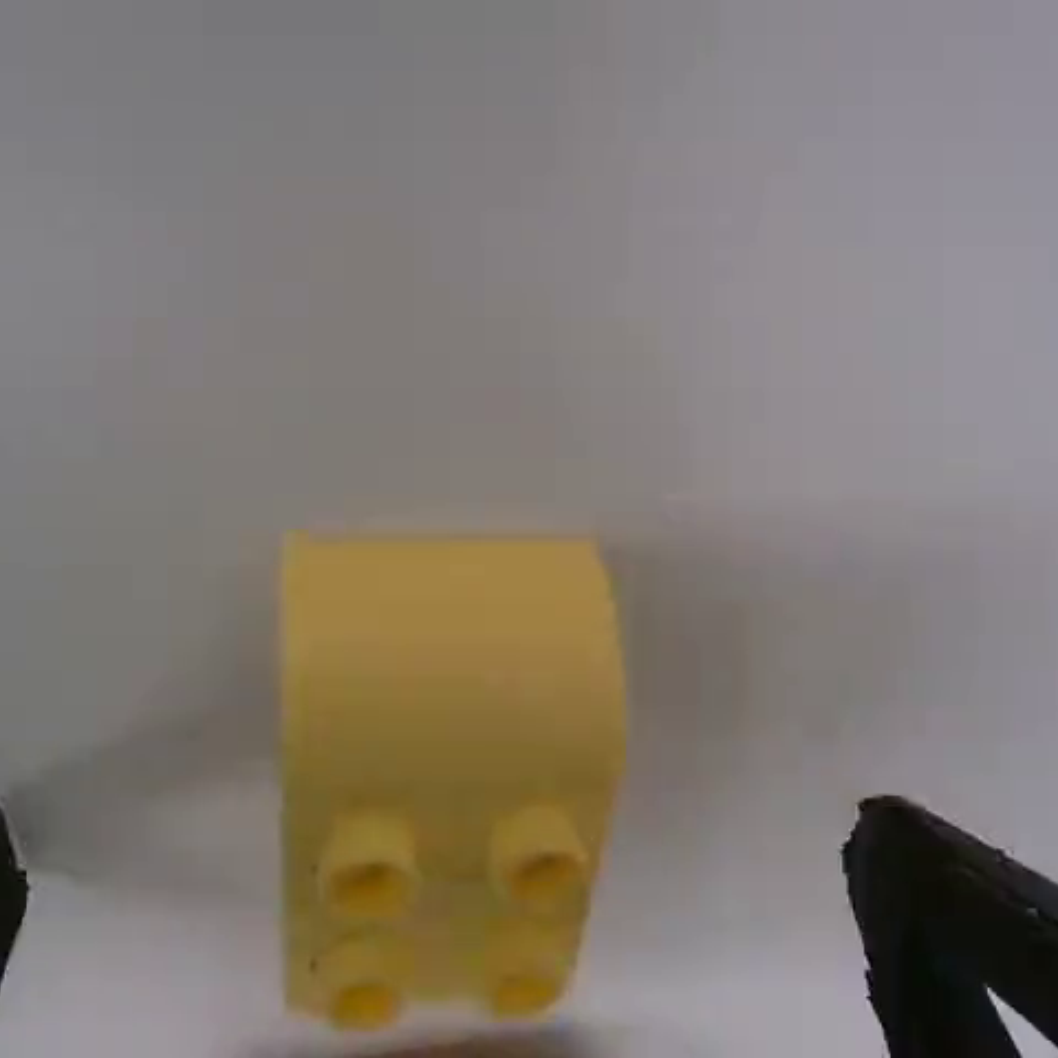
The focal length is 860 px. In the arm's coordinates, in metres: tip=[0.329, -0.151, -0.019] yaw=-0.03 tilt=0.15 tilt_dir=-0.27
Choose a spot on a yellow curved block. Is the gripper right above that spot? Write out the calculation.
Yellow curved block: pixel (457, 752)
Going straight down, the gripper lands at: (437, 849)
Offset right in the image ~ 0.000 m
Offset up in the image ~ 0.022 m
Image right, in the arm's axes = (cos(yaw), sin(yaw)) = (cos(-0.03), sin(-0.03)) = (1.000, -0.030)
Image up, in the arm's axes = (-sin(yaw), cos(yaw)) = (0.030, 1.000)
Move = offset right * image right + offset up * image up = 0.000 * (1.000, -0.030) + 0.022 * (0.030, 1.000) = (0.001, 0.022) m
New position = tip + move = (0.329, -0.151) + (0.001, 0.022) = (0.330, -0.129) m
Length of the move = sqrt(0.001**2 + 0.022**2) = 0.022 m
Lined up (within 0.02 m)? 0.022 >= 0.02, so no
